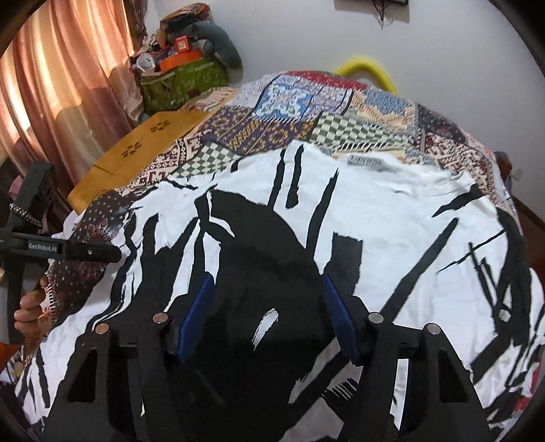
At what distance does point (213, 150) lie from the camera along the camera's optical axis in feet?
1.340

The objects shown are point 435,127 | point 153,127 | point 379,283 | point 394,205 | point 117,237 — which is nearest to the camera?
point 379,283

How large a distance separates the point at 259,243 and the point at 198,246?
61 mm

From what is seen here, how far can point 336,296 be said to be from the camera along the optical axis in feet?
0.298

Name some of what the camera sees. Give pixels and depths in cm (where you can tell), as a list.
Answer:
- wooden lap tray [136,150]: 53.6 cm
- curtain [50,88]
- patchwork bedspread [293,112]: 42.2 cm
- yellow hoop [368,68]

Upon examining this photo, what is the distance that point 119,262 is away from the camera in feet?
0.646

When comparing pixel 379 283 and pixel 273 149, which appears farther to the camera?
pixel 273 149

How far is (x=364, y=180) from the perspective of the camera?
20.4cm

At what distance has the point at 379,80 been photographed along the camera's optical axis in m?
0.863

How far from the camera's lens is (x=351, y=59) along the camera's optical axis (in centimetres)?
85.2

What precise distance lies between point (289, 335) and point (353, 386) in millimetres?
59

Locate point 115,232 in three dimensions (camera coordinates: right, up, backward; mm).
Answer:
(-224, -9, -256)

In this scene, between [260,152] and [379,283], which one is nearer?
[379,283]

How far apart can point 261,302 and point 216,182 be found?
6.71 inches

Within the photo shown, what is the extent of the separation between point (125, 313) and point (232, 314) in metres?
0.116

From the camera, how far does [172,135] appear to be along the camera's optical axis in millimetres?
550

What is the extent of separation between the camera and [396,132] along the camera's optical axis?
0.340m

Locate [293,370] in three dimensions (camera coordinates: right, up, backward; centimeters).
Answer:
(1.8, -9.2, -11.1)
